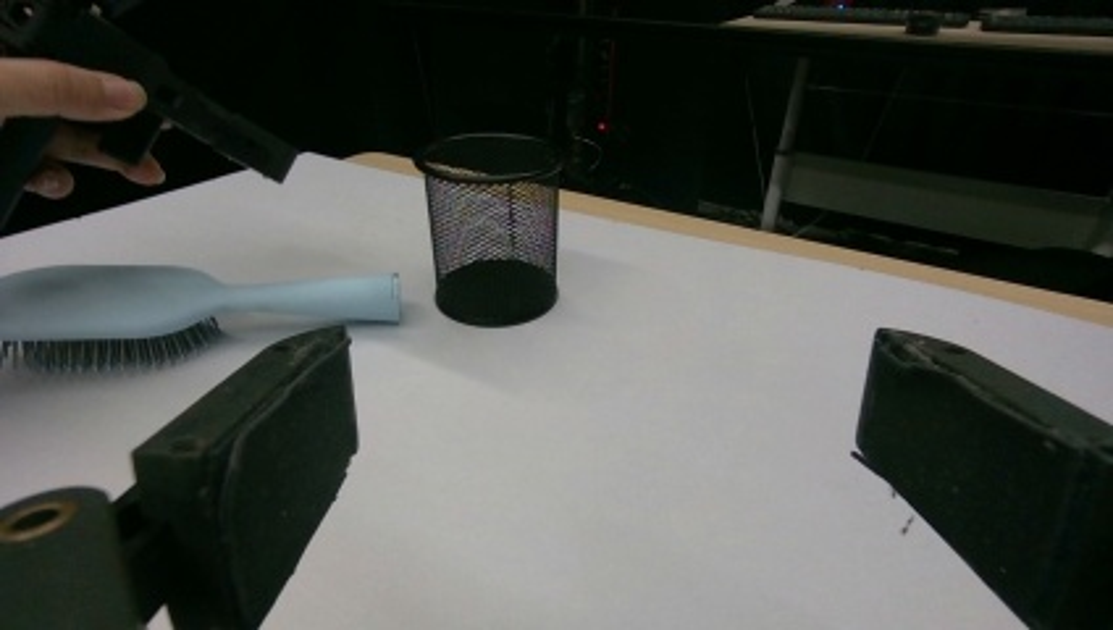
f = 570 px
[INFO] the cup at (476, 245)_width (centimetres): 7.3
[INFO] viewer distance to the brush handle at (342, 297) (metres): 0.340
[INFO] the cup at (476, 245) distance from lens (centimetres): 32.9
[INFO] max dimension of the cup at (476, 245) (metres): 0.126
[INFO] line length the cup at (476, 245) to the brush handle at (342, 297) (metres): 0.088
